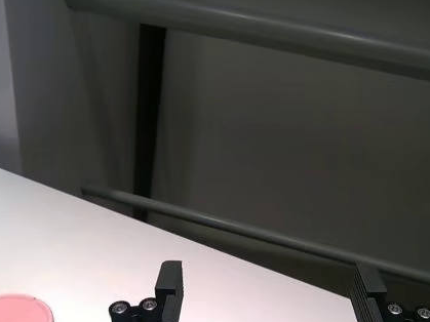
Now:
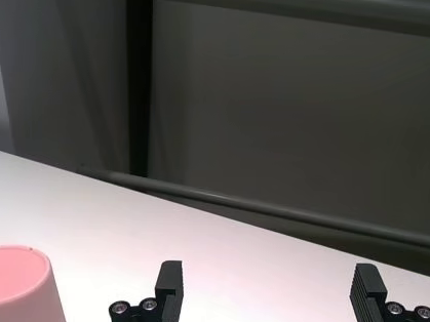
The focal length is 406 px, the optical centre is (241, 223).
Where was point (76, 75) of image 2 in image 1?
[85, 94]
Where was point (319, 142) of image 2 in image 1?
[321, 170]
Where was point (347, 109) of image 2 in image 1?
[350, 140]
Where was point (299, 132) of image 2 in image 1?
[301, 159]
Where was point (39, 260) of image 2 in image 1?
[42, 312]
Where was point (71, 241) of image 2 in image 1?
[72, 272]
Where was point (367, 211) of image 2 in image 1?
[365, 240]
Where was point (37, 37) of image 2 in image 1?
[49, 58]
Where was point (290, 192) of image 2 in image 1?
[290, 217]
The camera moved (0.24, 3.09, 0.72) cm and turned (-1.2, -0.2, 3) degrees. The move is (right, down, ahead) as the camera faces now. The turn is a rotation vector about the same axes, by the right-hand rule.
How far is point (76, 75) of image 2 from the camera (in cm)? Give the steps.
In image 1: (85, 94)
Lens distortion: small
Corrected for the turn = (85, 94) rotated by (1.2, 0.2, -3) degrees = (79, 93)
Parallax in y = 93 − 75 = 18 px
Pixels from centre = 93 − 223 = -130 px
Depth = (focal length × move down − pixels from centre × move ahead) ÷ parallax = (406 × 3.09 − (-130) × 0.72) ÷ 18 = (1254.54 − (-93.6)) ÷ 18 = 1348.14 ÷ 18 = 74.9 cm
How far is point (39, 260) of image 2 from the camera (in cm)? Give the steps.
In image 1: (42, 312)
Lens distortion: small
Corrected for the turn = (42, 312) rotated by (1.2, 0.2, -3) degrees = (49, 313)
Parallax in y = 313 − 260 = 53 px
Pixels from centre = 313 − 223 = 90 px
Depth = (focal length × move down − pixels from centre × move ahead) ÷ parallax = (406 × 3.09 − 90 × 0.72) ÷ 53 = (1254.54 − 64.8) ÷ 53 = 1189.74 ÷ 53 = 22.4 cm
